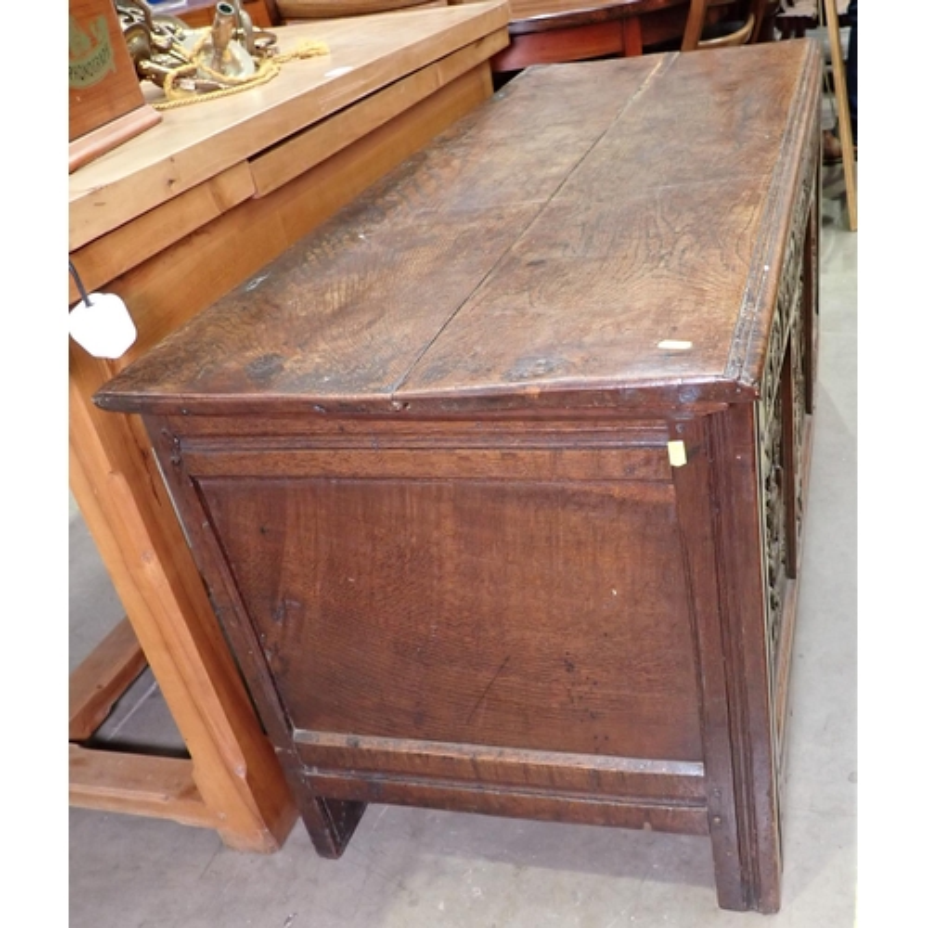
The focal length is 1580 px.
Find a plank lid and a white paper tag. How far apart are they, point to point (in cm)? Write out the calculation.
Plank lid: at (529, 253), depth ~ 174.9 cm
White paper tag: at (103, 325), depth ~ 159.9 cm
Gap in the image plane ~ 44.9 cm
Depth gap = 174.9 - 159.9 = 15.0 cm
Total distance = sqrt(gap in the image plane**2 + depth gap**2) = sqrt(44.9**2 + 15.0**2) = 47.3 cm
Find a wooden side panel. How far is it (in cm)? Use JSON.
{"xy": [468, 604], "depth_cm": 166.5}
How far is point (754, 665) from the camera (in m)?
1.611
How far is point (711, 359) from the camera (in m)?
1.430
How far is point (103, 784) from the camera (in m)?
2.106
